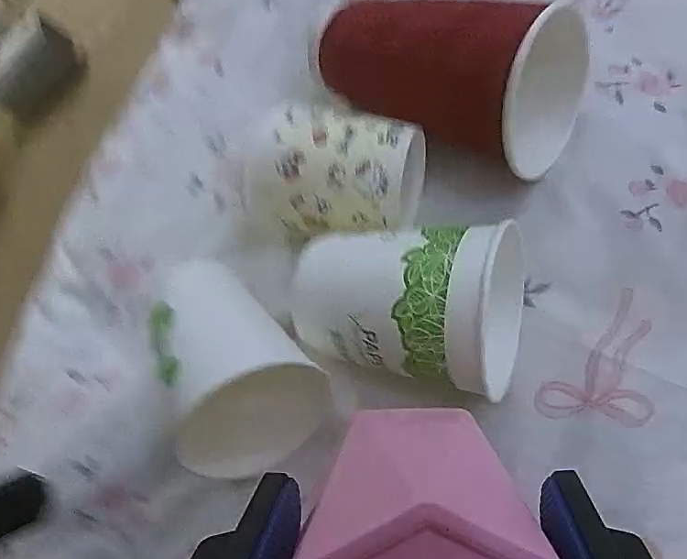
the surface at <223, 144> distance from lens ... 34.6 cm
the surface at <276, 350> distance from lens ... 21.5 cm
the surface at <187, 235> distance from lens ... 32.7 cm
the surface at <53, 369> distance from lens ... 31.0 cm
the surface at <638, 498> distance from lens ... 19.3 cm
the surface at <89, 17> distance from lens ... 155.3 cm
